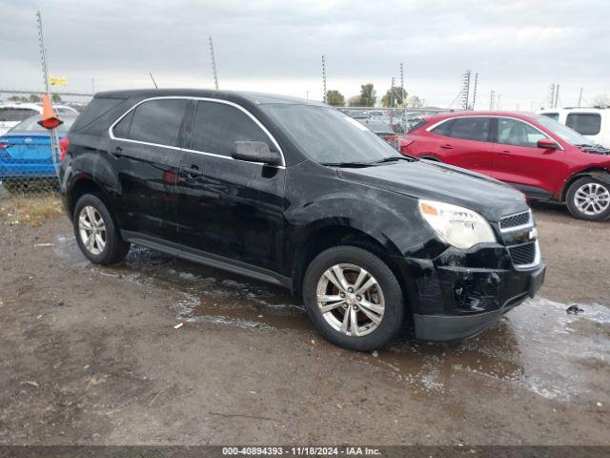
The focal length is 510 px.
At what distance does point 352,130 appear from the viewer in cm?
471

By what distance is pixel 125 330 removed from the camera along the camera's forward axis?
3926 millimetres

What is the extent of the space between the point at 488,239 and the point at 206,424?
2.08 meters

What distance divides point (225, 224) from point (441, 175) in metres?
1.79

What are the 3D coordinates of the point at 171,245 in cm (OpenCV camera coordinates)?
(-121, 15, 462)

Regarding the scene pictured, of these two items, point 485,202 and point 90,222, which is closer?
point 485,202

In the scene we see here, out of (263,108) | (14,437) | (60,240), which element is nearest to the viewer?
(14,437)

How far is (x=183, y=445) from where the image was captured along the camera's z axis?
8.63 feet

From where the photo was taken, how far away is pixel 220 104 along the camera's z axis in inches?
171

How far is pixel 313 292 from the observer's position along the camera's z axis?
3.72 m

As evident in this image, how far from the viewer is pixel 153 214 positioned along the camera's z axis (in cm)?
465

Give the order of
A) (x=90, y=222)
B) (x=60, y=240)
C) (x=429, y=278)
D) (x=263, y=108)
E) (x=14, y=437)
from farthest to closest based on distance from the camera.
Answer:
1. (x=60, y=240)
2. (x=90, y=222)
3. (x=263, y=108)
4. (x=429, y=278)
5. (x=14, y=437)

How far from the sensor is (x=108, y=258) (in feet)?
17.2

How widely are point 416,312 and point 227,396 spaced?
1.31 m

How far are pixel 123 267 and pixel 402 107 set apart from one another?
11.7 m

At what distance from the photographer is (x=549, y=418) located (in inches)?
116

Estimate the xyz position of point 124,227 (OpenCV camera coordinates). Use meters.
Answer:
(-1.76, -0.01, 4.98)

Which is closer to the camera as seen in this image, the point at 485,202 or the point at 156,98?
the point at 485,202

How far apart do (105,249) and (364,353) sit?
300cm

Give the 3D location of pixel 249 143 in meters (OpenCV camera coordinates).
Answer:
(-0.42, -0.64, 3.83)

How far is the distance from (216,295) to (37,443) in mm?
2208

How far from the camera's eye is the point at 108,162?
493cm

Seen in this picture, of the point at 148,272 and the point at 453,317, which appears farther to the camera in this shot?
the point at 148,272
